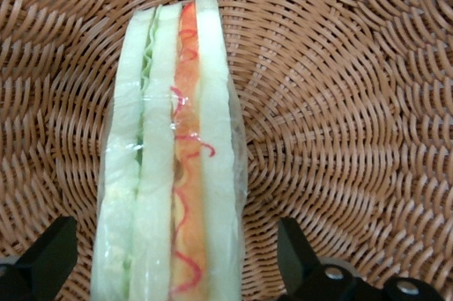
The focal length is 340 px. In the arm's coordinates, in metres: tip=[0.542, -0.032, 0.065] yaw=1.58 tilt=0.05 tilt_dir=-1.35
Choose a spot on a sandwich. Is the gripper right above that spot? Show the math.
Sandwich: at (172, 162)
Going straight down, the gripper lands at: (179, 223)
Error right in the picture ≈ 0.001 m
Error up in the picture ≈ 0.040 m
Picture right, in the arm's axes = (cos(yaw), sin(yaw)) = (cos(1.58), sin(1.58)) = (-0.009, 1.000)
Picture up, in the arm's axes = (-sin(yaw), cos(yaw)) = (-1.000, -0.009)
Move = error right × picture right + error up × picture up = 0.001 × (-0.009, 1.000) + 0.040 × (-1.000, -0.009) = (-0.040, 0.001) m
Target = tip + move = (0.542, -0.032) + (-0.040, 0.001) = (0.502, -0.031) m
Length of the move = √((-0.040)² + 0.001²) = 0.040 m
Lined up (within 0.02 m)? 0.040 ≥ 0.02, so no
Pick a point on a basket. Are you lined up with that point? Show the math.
Basket: at (344, 119)
Going straight down, the gripper lands at: (179, 223)
Error right in the picture ≈ 0.092 m
Error up in the picture ≈ 0.040 m
Picture right, in the arm's axes = (cos(yaw), sin(yaw)) = (cos(1.58), sin(1.58)) = (-0.009, 1.000)
Picture up, in the arm's axes = (-sin(yaw), cos(yaw)) = (-1.000, -0.009)
Move = error right × picture right + error up × picture up = 0.092 × (-0.009, 1.000) + 0.040 × (-1.000, -0.009) = (-0.041, 0.092) m
Target = tip + move = (0.542, -0.032) + (-0.041, 0.092) = (0.501, 0.060) m
Length of the move = √((-0.041)² + 0.092²) = 0.101 m
Lined up (within 0.02 m)? 0.101 ≥ 0.02, so no
